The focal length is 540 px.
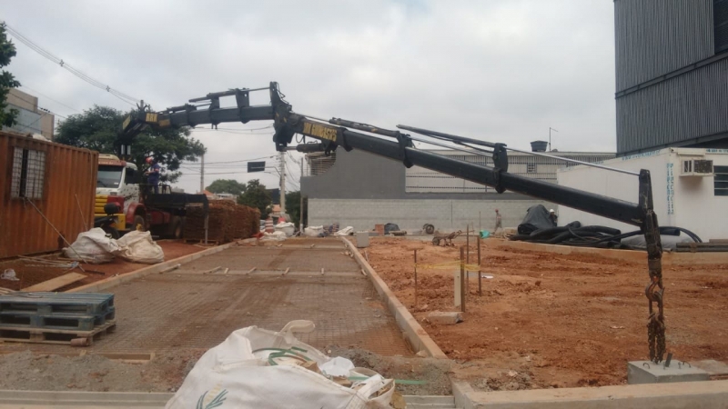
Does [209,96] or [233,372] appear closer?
[233,372]

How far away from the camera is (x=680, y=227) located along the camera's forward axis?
56.2 feet

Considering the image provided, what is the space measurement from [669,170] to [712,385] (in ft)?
49.0

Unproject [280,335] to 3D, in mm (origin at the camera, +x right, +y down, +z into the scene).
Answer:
(-667, 1054, 4328)

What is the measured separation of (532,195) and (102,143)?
2985 cm

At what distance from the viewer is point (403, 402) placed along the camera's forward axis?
3773mm

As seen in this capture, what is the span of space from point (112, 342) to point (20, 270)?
5.17 metres

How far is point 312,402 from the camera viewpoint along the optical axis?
3.19 m

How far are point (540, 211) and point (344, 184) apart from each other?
73.1ft

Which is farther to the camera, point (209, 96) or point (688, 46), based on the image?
point (688, 46)

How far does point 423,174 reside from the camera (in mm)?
44531

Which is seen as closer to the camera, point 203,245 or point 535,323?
point 535,323

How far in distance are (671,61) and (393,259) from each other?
50.1ft

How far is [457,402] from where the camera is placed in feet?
14.5

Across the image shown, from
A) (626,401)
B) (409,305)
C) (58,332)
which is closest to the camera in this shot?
(626,401)

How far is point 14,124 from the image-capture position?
15523 mm

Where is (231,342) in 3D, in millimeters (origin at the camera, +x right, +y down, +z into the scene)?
(-955, 994, 3895)

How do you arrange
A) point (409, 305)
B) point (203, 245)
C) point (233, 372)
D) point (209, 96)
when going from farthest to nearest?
point (203, 245) → point (209, 96) → point (409, 305) → point (233, 372)

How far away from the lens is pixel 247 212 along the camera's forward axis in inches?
1128

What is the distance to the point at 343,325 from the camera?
313 inches

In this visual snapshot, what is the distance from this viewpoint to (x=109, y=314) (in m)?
6.98

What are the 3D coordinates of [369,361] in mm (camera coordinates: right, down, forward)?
(47, 1490, 5125)

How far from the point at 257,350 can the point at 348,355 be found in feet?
4.66
